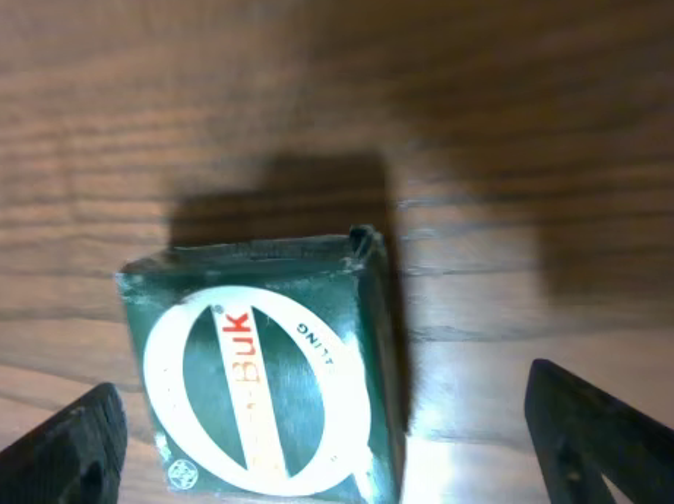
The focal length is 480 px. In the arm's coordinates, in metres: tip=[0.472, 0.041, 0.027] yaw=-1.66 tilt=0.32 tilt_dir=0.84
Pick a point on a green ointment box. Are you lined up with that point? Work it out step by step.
Green ointment box: at (258, 314)
Spot straight below the gripper: (320, 389)
Error right in the picture ≈ -0.014 m
Error up in the picture ≈ 0.016 m
Picture right, in the arm's axes = (cos(yaw), sin(yaw)) = (cos(-1.66), sin(-1.66)) = (-0.089, -0.996)
Picture up, in the arm's axes = (-sin(yaw), cos(yaw)) = (0.996, -0.089)
Move = error right × picture right + error up × picture up = -0.014 × (-0.089, -0.996) + 0.016 × (0.996, -0.089) = (0.017, 0.013) m
Goal = tip + move = (0.472, 0.041) + (0.017, 0.013) = (0.489, 0.054) m
Length of the move = √(0.017² + 0.013²) = 0.021 m
Lined up (within 0.02 m)? 0.021 ≥ 0.02, so no
